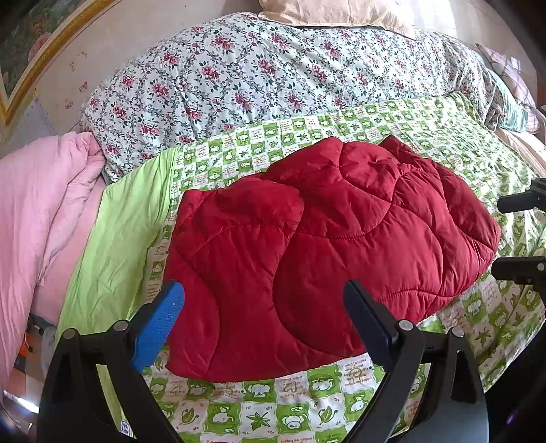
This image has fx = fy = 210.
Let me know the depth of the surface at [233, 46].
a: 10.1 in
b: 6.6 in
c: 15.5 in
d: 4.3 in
c: 15.5 in
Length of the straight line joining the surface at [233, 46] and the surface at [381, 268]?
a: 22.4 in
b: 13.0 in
a: 22.4 in
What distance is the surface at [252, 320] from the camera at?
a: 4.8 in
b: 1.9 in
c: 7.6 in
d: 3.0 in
c: 7.6 in
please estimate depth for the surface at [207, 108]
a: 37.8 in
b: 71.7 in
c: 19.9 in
c: 19.9 in
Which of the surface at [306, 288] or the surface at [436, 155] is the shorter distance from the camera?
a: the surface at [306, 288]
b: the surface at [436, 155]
a: the surface at [306, 288]
